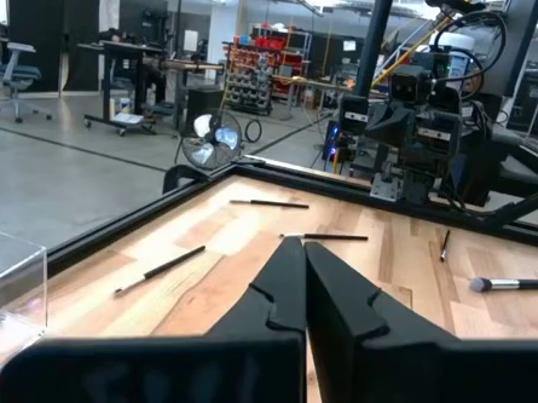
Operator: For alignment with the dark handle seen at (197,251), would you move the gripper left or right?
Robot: left
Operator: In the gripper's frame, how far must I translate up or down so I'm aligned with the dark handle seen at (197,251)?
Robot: 142 mm down
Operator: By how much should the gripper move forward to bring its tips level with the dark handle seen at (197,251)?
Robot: roughly 259 mm
